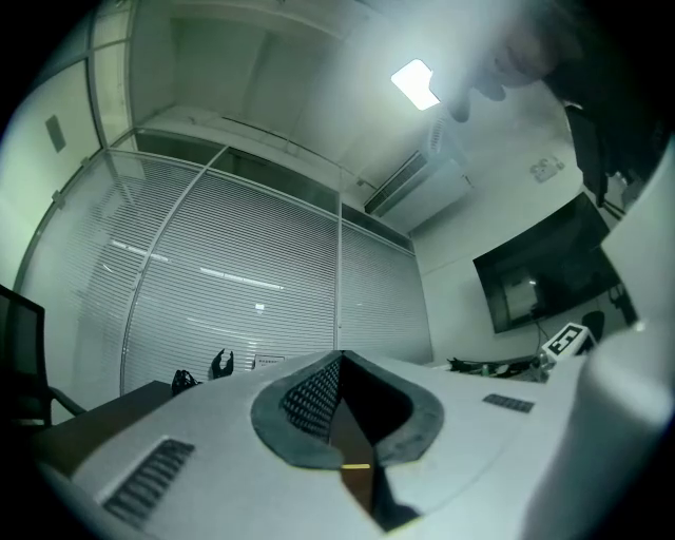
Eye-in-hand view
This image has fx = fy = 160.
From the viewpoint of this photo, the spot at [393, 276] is 68 inches away.
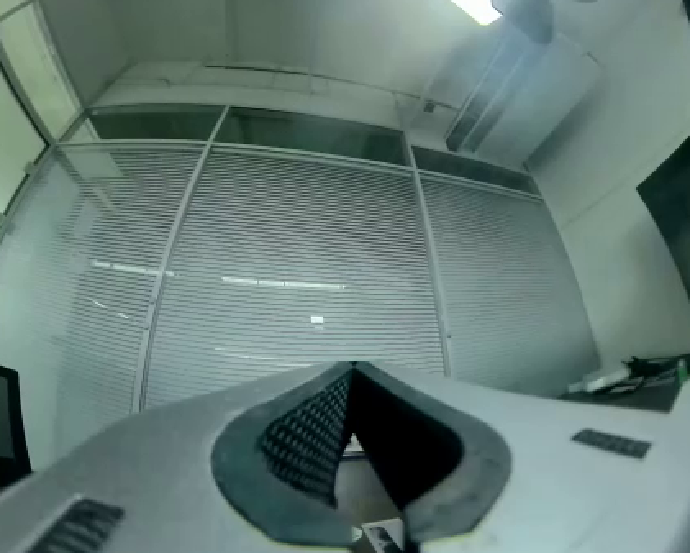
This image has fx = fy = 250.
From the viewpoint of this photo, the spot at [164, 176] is 44 inches away.
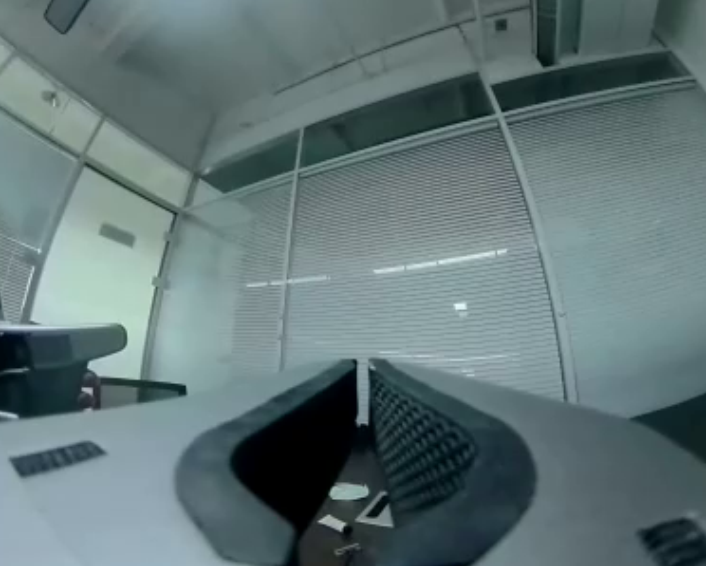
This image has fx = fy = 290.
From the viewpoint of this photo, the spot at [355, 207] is 61 inches away.
